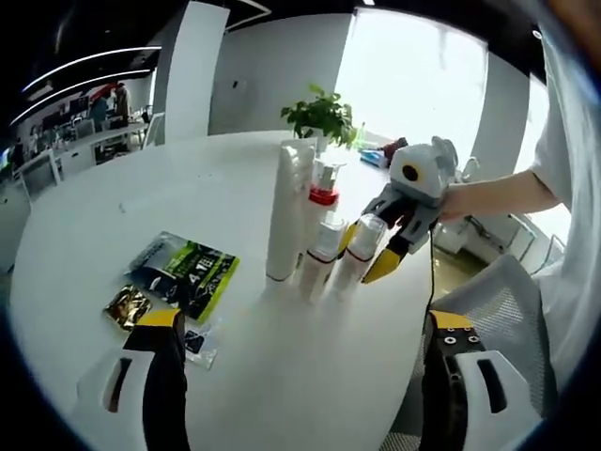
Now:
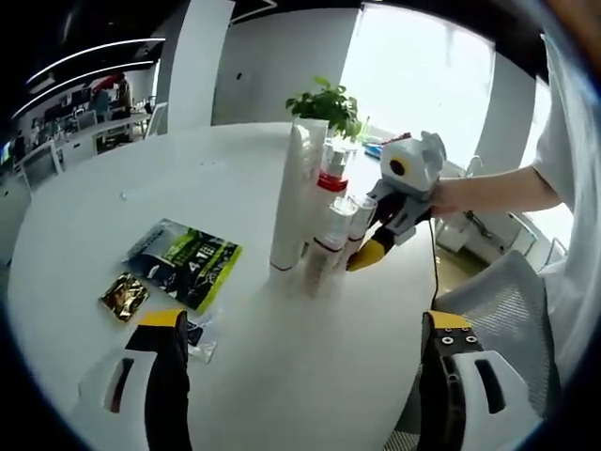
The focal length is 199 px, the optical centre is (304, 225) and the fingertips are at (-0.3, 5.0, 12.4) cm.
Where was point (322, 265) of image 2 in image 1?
[315, 276]
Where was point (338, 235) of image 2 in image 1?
[328, 247]
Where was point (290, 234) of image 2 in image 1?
[284, 246]
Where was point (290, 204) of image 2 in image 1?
[283, 218]
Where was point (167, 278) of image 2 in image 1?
[169, 289]
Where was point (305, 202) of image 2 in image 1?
[297, 216]
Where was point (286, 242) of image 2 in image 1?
[281, 254]
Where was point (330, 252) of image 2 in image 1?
[321, 263]
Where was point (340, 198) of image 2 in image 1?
[330, 212]
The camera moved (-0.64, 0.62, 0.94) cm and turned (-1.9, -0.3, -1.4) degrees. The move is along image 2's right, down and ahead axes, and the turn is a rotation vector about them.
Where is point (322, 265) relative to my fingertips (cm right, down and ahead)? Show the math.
In image 1: (315, 276)
Lens distortion: small
Corrected for the turn = (315, 276) rotated by (1.9, 0.3, 1.4) degrees = (315, 269)
Disparity in x = 315 - 322 = -7 px, too small to triangulate
Estimated depth ≈ 20.0 cm
Right of the camera = (x - centre x) * depth / focal length = (322 - 304) * 20.0 / 199 = 1.8 cm
Down from the camera = (y - centre y) * depth / focal length = (265 - 225) * 20.0 / 199 = 4.0 cm
Offset = (right, down, depth) - fingertips = (1.8, 4.0, 20.0) - (-0.3, 5.0, 12.4) = (2.1, -1.0, 7.6) cm
Between the fingers? no
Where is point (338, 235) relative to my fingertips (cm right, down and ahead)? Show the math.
In image 1: (328, 247)
Lens distortion: small
Corrected for the turn = (328, 247) rotated by (1.9, 0.3, 1.4) degrees = (329, 241)
Disparity in x = 329 - 338 = -9 px, too small to triangulate
Estimated depth ≈ 18.1 cm
Right of the camera = (x - centre x) * depth / focal length = (338 - 304) * 18.1 / 199 = 3.1 cm
Down from the camera = (y - centre y) * depth / focal length = (235 - 225) * 18.1 / 199 = 0.9 cm
Offset = (right, down, depth) - fingertips = (3.1, 0.9, 18.1) - (-0.3, 5.0, 12.4) = (3.4, -4.1, 5.7) cm
Between the fingers? no
